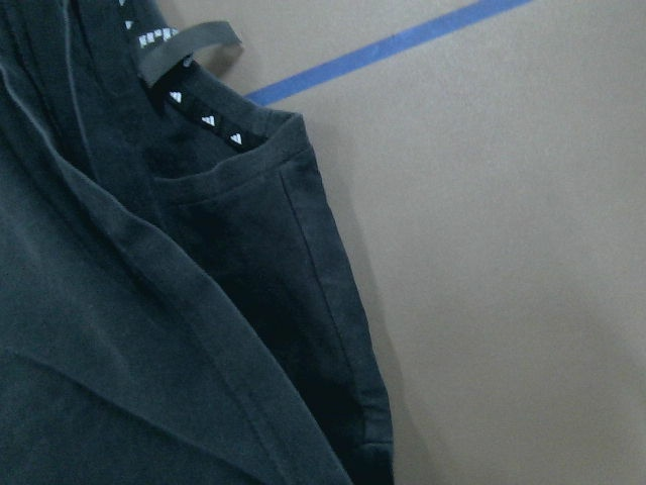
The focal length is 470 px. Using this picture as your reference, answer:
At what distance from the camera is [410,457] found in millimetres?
191

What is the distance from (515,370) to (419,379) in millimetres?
39

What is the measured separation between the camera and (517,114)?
207mm

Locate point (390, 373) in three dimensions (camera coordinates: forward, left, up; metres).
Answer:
(0.199, -0.028, -0.056)

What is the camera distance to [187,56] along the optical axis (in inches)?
9.19

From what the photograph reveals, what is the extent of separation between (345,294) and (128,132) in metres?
0.14

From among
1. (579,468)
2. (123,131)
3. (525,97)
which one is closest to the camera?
(579,468)

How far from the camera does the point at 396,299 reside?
0.20 meters

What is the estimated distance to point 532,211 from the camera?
0.20 metres

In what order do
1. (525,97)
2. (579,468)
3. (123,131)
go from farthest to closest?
(123,131) → (525,97) → (579,468)

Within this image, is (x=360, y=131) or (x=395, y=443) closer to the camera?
(x=395, y=443)

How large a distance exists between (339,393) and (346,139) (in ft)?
0.38

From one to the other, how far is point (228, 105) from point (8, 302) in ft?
0.45

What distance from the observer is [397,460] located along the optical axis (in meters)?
0.19

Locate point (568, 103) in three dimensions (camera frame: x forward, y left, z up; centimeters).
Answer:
(20.3, -10.7, 6.0)

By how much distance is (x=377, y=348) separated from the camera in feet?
0.66

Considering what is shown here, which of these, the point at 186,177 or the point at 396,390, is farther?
the point at 186,177

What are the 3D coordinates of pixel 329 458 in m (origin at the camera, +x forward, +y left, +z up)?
(0.177, -0.002, -0.083)

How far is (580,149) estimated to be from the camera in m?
0.20

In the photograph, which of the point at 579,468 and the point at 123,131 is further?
the point at 123,131

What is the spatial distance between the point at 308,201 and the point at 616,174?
0.13 m

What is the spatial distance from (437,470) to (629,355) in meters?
0.09

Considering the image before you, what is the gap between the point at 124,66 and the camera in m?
0.24
